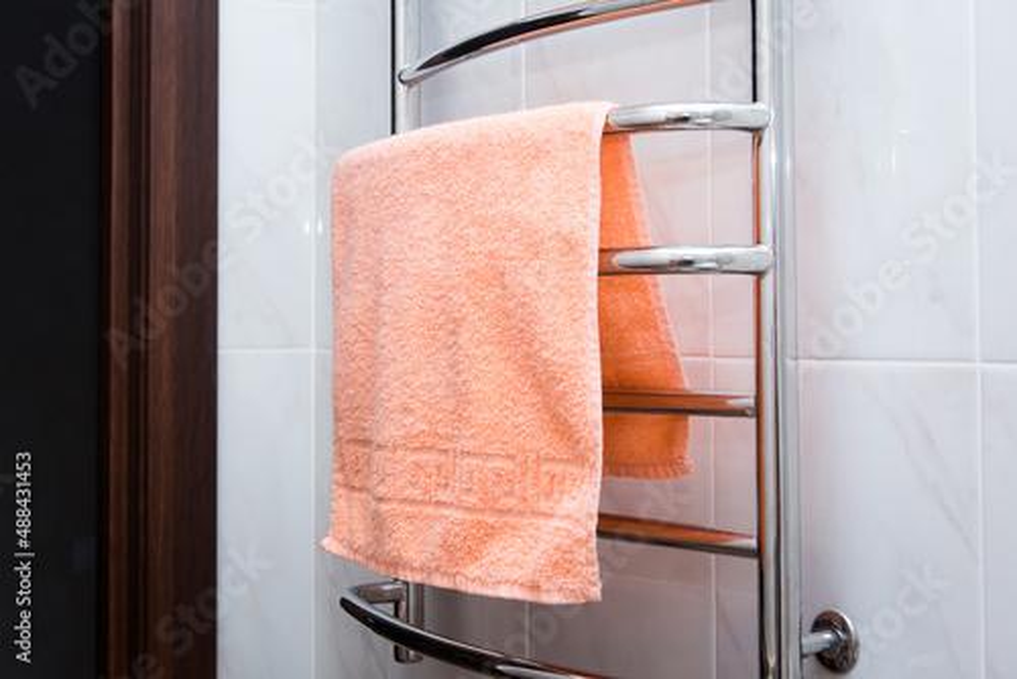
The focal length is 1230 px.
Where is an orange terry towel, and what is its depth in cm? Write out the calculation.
Pixel: (489, 352)
Edge pixels: (481, 592), (501, 116)
Size in pixels = √((501 − 481)² + (592 − 116)²) = 476 px
Actual size ≈ 40.2 cm
Depth = focal length × actual size ÷ size in pixels = 1230 × 40.2 ÷ 476 = 103.9 cm
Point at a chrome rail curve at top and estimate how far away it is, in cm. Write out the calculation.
Pixel: (688, 118)
Edge pixels: (607, 120), (769, 116)
Size in pixels = √((769 − 607)² + (120 − 116)²) = 162 px
Actual size ≈ 12.8 cm
Depth = focal length × actual size ÷ size in pixels = 1230 × 12.8 ÷ 162 = 97.2 cm
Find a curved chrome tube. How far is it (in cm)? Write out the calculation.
Pixel: (686, 261)
Edge pixels: (601, 261), (771, 259)
Size in pixels = √((771 − 601)² + (261 − 259)²) = 170 px
Actual size ≈ 13.2 cm
Depth = focal length × actual size ÷ size in pixels = 1230 × 13.2 ÷ 170 = 95.5 cm
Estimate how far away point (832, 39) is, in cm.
103.4
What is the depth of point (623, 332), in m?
1.044
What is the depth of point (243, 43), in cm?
138.4
